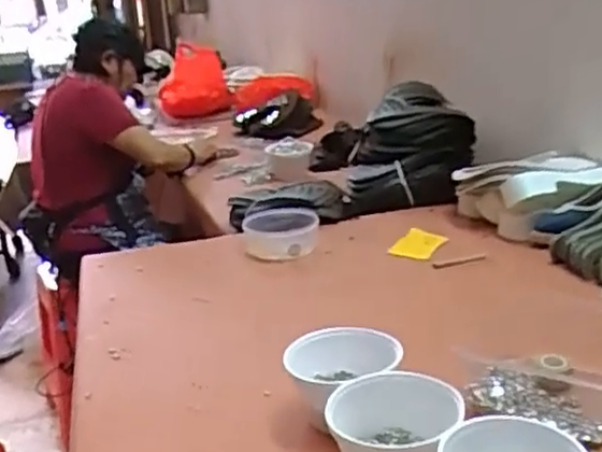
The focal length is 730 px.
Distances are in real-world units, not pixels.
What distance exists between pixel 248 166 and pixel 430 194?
0.63m

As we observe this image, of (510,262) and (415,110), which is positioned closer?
(510,262)

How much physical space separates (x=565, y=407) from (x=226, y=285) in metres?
0.59

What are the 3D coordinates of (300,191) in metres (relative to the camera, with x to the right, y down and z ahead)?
(-0.001, -0.071, 1.478)

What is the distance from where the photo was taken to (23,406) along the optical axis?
2419 millimetres

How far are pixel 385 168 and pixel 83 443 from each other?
88.7cm

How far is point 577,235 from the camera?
45.45 inches

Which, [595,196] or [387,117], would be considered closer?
[595,196]

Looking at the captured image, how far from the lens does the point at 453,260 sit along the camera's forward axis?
1223 mm

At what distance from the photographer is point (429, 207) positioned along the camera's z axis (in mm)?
1461

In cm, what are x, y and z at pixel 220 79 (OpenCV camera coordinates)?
(-28.7, -52.5, 260.6)

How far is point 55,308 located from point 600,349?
1.60 meters

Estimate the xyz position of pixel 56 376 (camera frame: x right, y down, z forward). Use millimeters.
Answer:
(-686, 420, 2018)

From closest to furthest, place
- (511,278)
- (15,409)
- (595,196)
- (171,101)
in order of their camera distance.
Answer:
1. (511,278)
2. (595,196)
3. (15,409)
4. (171,101)

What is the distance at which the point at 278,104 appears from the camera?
2252 mm

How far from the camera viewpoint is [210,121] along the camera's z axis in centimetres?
252.4

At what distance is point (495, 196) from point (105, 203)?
120.0cm

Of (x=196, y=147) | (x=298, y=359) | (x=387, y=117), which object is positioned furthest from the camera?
(x=196, y=147)

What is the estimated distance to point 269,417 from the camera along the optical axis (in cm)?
85.8

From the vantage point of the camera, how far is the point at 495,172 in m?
1.28

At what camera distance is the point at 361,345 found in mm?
856

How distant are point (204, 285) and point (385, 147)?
53.5cm

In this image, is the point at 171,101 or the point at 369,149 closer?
the point at 369,149
